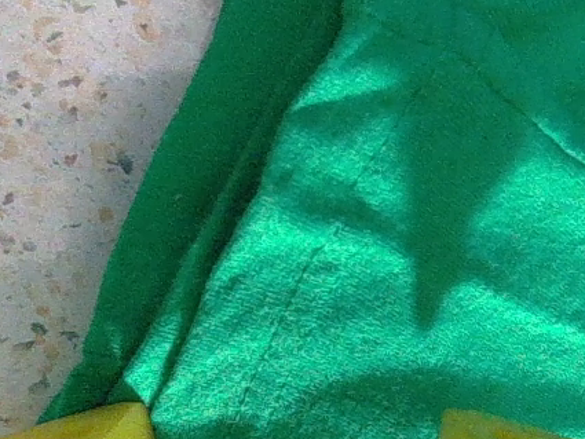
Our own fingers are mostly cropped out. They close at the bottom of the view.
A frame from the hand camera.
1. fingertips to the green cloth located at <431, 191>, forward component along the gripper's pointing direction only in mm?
roughly 27 mm
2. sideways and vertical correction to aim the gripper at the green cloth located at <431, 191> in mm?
right 26 mm, up 35 mm
